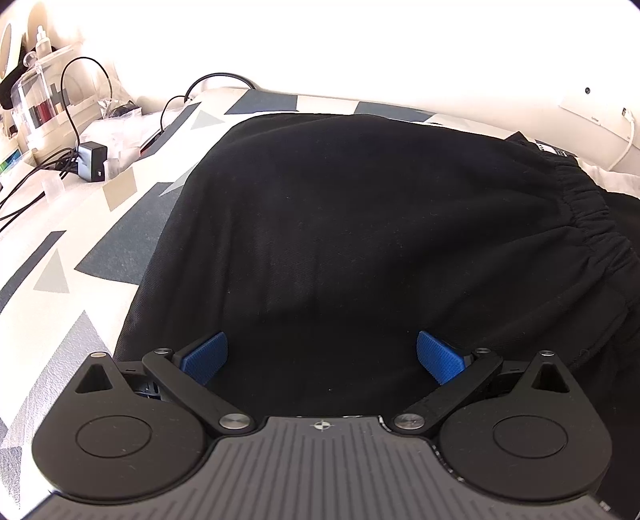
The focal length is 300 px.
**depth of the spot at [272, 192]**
Estimated at 18.1 centimeters.

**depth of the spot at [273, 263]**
Estimated at 16.4 centimeters.

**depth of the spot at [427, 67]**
Estimated at 31.1 centimeters.

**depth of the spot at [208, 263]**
Estimated at 16.6 centimeters.

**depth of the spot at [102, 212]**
Estimated at 25.6 centimeters.

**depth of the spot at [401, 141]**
Estimated at 18.3 centimeters.

